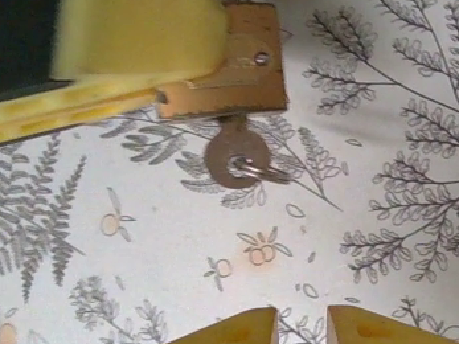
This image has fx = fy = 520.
Considering only the image's vertical axis, the way the key at (232,155) lies from the brass padlock at (244,62) is down.
To avoid the key at (232,155), the gripper should sidestep right.
